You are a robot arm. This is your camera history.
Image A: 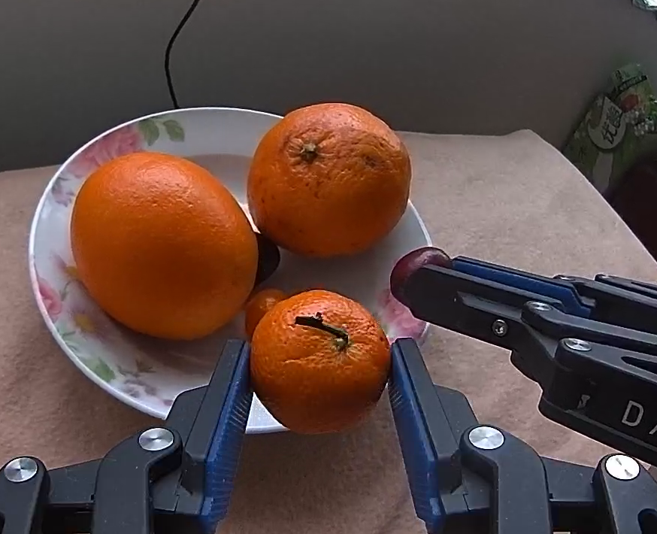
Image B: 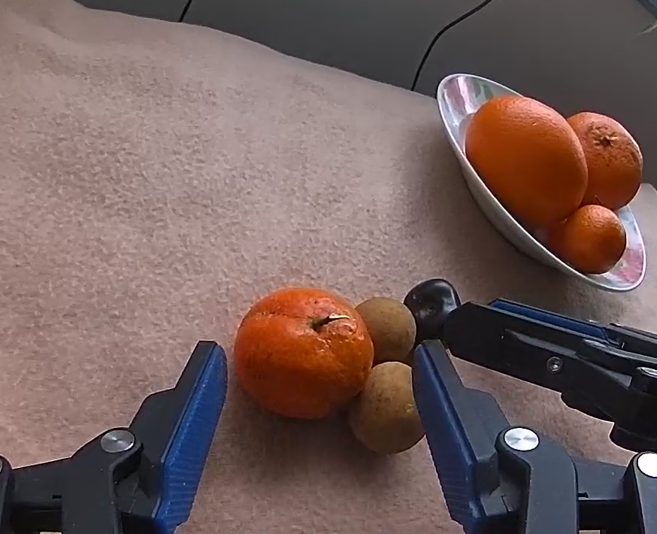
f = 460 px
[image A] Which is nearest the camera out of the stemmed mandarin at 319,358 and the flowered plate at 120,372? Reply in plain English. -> Between the stemmed mandarin at 319,358 and the flowered plate at 120,372, the one closer to the camera is the stemmed mandarin.
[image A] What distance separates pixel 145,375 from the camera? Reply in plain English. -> The z-distance from the camera to pixel 145,375 is 14.7 centimetres.
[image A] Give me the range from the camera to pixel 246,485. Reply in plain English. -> Seen from the camera, pixel 246,485 lies at a depth of 15.5 centimetres.
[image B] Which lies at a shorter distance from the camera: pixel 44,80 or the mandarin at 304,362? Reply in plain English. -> Of pixel 44,80 and the mandarin at 304,362, the camera is closer to the mandarin at 304,362.
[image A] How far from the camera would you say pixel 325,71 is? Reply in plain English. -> The estimated depth of pixel 325,71 from the camera is 42.3 centimetres.
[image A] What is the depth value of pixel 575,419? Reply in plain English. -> The camera sees pixel 575,419 at a depth of 9.2 centimetres.
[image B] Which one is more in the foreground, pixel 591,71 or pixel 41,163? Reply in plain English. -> Checking pixel 591,71 against pixel 41,163, the one with less depth is pixel 41,163.
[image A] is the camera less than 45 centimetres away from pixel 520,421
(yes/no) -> yes
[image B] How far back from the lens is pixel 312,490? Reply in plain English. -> The z-distance from the camera to pixel 312,490 is 12.8 centimetres.
